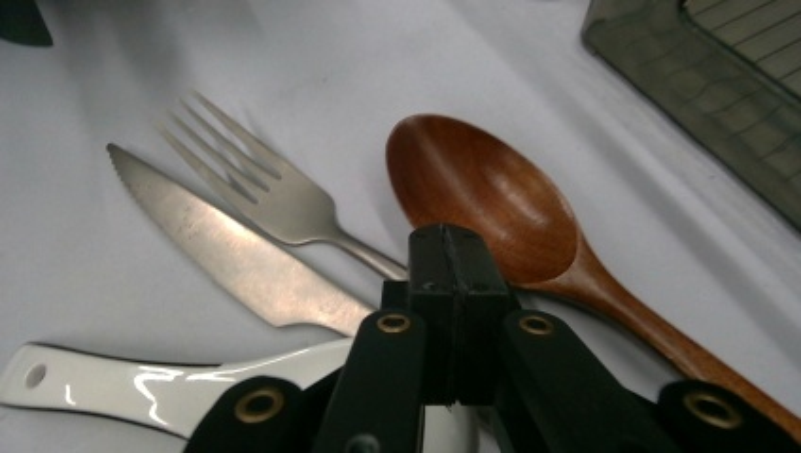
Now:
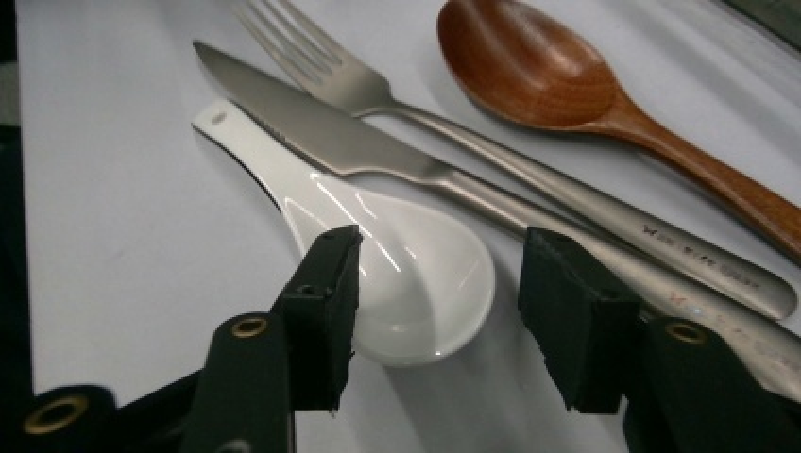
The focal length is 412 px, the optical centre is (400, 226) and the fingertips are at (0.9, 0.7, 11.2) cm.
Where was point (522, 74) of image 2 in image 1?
[478, 213]
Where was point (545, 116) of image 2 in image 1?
[502, 265]
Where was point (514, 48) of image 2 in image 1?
[472, 182]
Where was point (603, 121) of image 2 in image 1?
[564, 280]
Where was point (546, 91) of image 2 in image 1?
[505, 236]
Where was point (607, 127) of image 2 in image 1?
[568, 287]
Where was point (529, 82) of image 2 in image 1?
[486, 222]
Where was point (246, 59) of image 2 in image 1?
[169, 167]
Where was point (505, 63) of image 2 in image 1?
[460, 197]
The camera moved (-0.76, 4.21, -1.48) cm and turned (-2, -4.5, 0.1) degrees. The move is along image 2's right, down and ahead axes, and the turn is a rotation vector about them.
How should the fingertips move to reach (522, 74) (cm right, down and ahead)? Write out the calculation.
Same point in image 1: (478, 213)
Lens distortion: small
Without the rotation = (478, 213) rotated by (2, 4.5, -0.1) degrees = (512, 198)
Parallax in y = 198 - 74 = 124 px
Pixels from centre = 198 - 226 = -28 px
Depth = (focal length · move down - pixels from centre · move ahead) / parallax = (412 · 4.21 - (-28) · (-1.48)) / 124 = (1734.52 - 41.44) / 124 = 1693.08 / 124 = 13.7 cm
Right of the camera = (x - centre x) · depth / focal length = (522 - 400) · 13.7 / 412 = 4.1 cm
Down from the camera = (y - centre y) · depth / focal length = (74 - 226) · 13.7 / 412 = -5.1 cm
Offset = (right, down, depth) - fingertips = (4.1, -5.1, 13.7) - (0.9, 0.7, 11.2) = (3.2, -5.8, 2.5) cm
Between the fingers? no
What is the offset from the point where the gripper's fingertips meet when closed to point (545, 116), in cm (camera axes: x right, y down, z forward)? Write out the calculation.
Same point in image 1: (502, 265)
Lens distortion: small
Without the rotation = (502, 265) rotated by (2, 4.5, -0.1) degrees = (537, 251)
Parallax in y = 251 - 116 = 135 px
Pixels from centre = 251 - 226 = 25 px
Depth = (focal length · move down - pixels from centre · move ahead) / parallax = (412 · 4.21 - 25 · (-1.48)) / 135 = (1734.52 - (-37)) / 135 = 1771.52 / 135 = 13.1 cm
Right of the camera = (x - centre x) · depth / focal length = (545 - 400) · 13.1 / 412 = 4.6 cm
Down from the camera = (y - centre y) · depth / focal length = (116 - 226) · 13.1 / 412 = -3.5 cm
Offset = (right, down, depth) - fingertips = (4.6, -3.5, 13.1) - (0.9, 0.7, 11.2) = (3.7, -4.2, 1.9) cm
Between the fingers? no
